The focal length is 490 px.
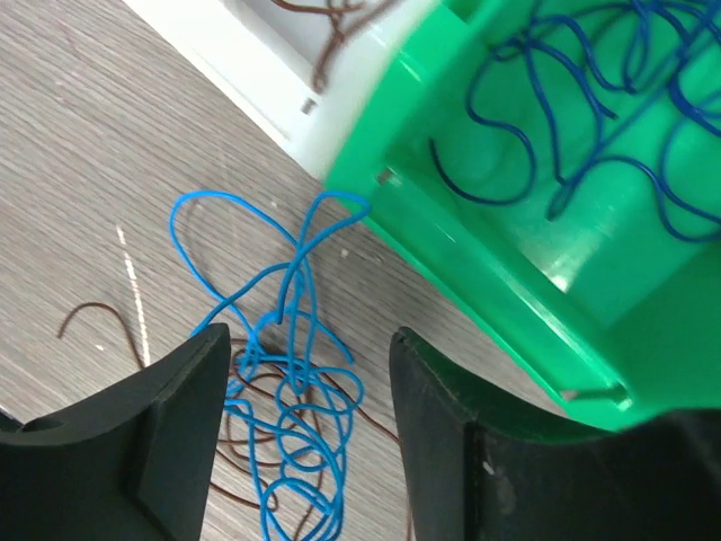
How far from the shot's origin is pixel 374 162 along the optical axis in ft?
0.438

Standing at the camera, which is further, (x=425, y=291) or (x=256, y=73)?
(x=425, y=291)

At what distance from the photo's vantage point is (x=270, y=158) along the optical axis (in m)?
0.191

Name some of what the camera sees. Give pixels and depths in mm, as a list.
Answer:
- table (14, 169): 208 mm
- green box (475, 271): 147 mm

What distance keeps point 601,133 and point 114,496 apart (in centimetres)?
17.2

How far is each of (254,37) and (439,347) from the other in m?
0.130

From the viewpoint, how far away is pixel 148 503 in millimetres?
72

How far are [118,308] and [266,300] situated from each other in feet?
0.238

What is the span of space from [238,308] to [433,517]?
0.135 metres

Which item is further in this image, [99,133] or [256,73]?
[99,133]

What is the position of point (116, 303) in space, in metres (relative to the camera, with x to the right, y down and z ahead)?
(-0.112, 0.015, 0.215)

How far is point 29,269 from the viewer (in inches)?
8.58

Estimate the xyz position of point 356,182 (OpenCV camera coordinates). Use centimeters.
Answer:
(-0.1, -2.6, 14.4)

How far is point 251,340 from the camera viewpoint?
20.7 cm

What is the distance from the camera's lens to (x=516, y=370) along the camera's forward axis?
196 mm

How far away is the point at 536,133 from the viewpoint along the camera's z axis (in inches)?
6.74

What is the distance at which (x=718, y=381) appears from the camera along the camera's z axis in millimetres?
127

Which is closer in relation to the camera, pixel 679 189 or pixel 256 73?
pixel 256 73
